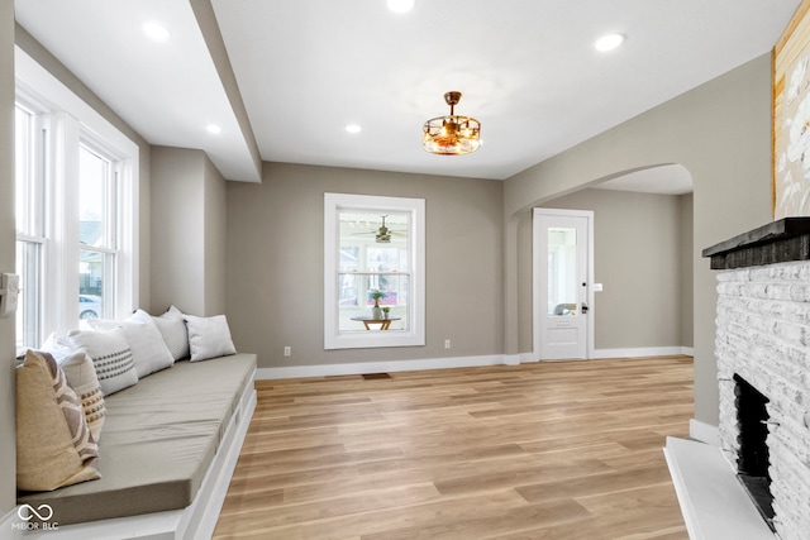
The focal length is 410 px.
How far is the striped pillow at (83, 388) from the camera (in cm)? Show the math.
Edge pixels: (63, 359), (99, 440)
True size ≈ 36.9 cm
Size in the image = √((99 - 63)² + (440 - 359)²) = 89 px
Depth = focal length × true size / size in the image = 410 × 36.9 / 89 = 170.0 cm
